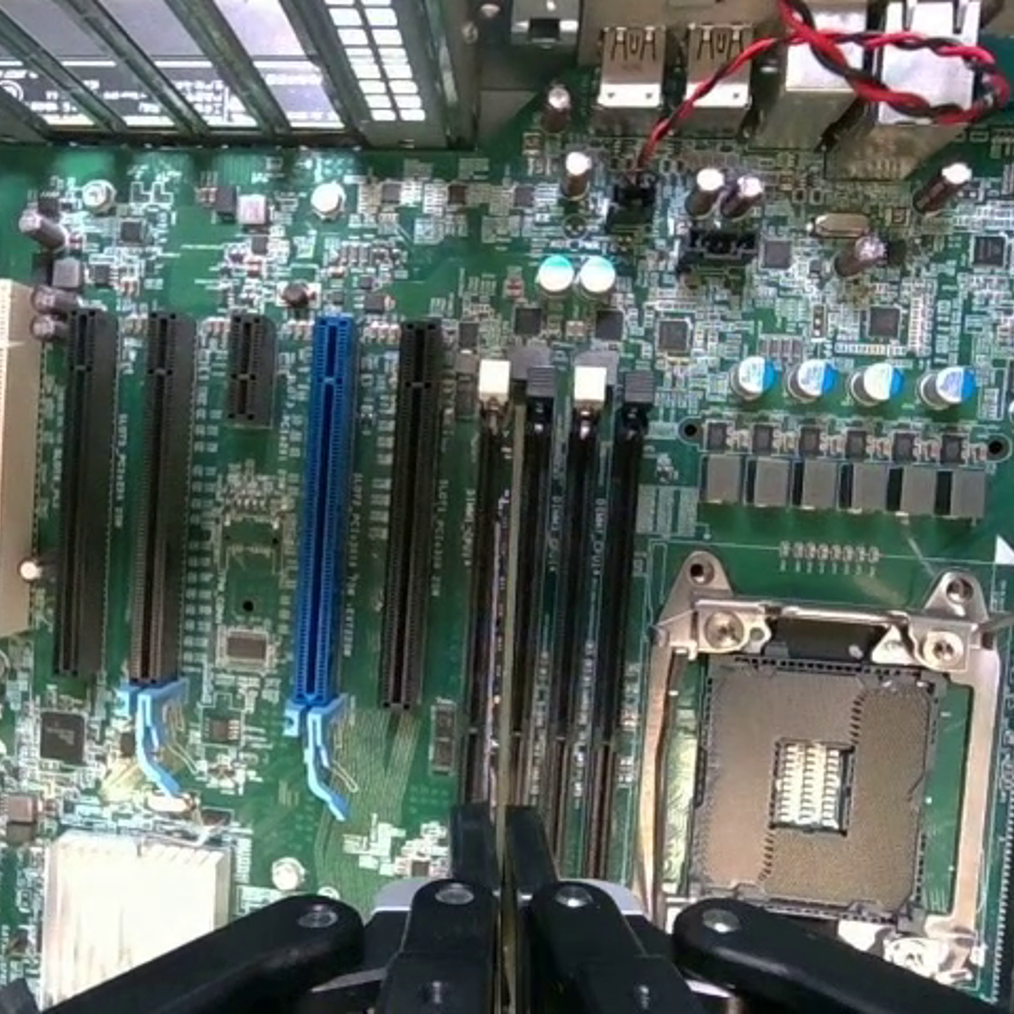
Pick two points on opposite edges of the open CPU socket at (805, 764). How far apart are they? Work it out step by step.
True span ≈ 7.5 cm
Edge pixels: (652, 753), (987, 778)
Span in pixels = √((987 - 652)² + (778 - 753)²) = 336 px
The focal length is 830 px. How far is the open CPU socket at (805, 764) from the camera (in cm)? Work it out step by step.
Distance from the camera = focal length · true span / span in pixels = 830 · 7.5 / 336 = 18.5 cm
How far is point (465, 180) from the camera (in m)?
0.197
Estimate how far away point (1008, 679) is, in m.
0.185
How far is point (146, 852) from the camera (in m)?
0.203
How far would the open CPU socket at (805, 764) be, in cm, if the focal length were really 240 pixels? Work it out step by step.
Distance from the camera = focal length · true span / span in pixels = 240 · 7.5 / 336 = 5.4 cm
